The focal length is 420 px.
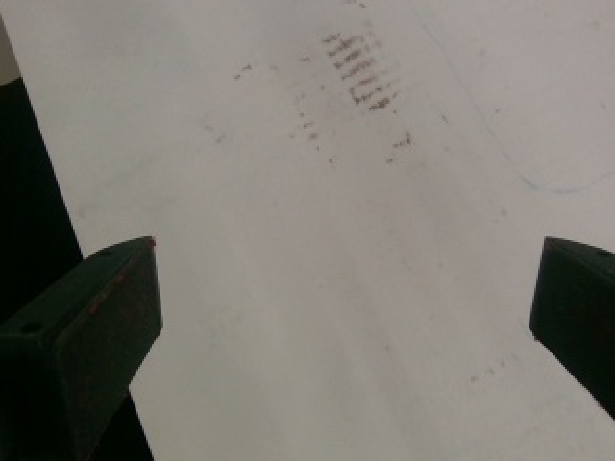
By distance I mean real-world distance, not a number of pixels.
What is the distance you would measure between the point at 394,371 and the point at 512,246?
115mm

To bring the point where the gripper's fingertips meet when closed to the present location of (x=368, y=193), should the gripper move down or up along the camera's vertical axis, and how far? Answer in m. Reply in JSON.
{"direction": "up", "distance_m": 0.033}

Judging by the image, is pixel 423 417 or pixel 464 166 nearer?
pixel 423 417

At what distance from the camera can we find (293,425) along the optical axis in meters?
0.265

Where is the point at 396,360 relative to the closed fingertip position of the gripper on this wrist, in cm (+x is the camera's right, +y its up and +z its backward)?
(5.0, -7.7, -15.8)

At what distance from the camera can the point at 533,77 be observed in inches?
12.12

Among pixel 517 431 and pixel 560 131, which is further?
pixel 560 131

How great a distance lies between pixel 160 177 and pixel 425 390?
0.233 metres

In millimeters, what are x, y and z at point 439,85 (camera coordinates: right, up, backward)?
(98, 108, -309)

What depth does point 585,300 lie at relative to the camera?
3.15 inches

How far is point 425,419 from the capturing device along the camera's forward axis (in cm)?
26.2

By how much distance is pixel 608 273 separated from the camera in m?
0.075

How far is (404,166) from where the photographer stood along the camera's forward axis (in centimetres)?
29.7

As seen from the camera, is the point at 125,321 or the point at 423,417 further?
the point at 423,417

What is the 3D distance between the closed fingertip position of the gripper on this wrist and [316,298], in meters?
0.173

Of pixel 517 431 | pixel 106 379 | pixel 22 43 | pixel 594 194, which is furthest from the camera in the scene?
pixel 22 43

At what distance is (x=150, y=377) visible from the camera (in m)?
0.275

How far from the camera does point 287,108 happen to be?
1.019 feet

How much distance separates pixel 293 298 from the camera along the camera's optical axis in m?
0.281

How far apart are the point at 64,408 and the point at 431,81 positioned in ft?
1.023

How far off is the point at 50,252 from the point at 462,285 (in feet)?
1.204

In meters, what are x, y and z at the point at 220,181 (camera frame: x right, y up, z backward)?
(-0.063, 0.035, -0.301)

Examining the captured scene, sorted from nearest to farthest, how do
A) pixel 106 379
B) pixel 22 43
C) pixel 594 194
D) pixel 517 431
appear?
pixel 106 379, pixel 517 431, pixel 594 194, pixel 22 43

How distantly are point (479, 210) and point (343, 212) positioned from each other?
94 mm

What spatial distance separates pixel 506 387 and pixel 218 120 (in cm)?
26.9

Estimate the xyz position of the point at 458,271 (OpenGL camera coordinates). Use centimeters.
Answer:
(10.1, -2.8, -28.0)

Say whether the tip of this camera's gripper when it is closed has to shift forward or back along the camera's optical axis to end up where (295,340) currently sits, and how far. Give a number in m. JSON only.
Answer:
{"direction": "forward", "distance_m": 0.163}
